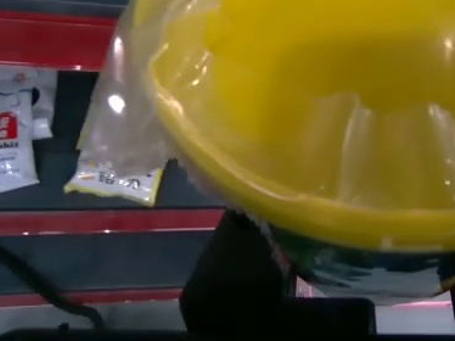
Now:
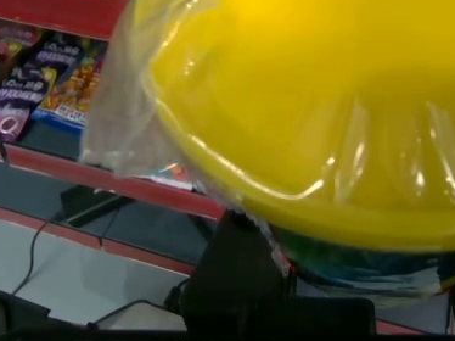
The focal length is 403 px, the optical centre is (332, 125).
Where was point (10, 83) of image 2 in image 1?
out of view
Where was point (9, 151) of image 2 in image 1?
out of view
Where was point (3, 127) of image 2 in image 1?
out of view
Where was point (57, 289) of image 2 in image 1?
out of view
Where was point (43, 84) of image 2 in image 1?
out of view
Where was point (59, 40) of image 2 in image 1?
out of view
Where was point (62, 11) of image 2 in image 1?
out of view
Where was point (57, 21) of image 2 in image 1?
out of view
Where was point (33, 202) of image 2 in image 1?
out of view
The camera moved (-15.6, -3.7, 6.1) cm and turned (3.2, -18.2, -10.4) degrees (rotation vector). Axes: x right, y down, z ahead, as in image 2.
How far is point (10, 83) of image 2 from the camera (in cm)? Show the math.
Same point in image 1: out of view, so can't triangulate
Depth by eye ≈ 74.1 cm
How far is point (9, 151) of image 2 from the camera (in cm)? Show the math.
Same point in image 1: out of view, so can't triangulate
Depth by eye ≈ 69.1 cm
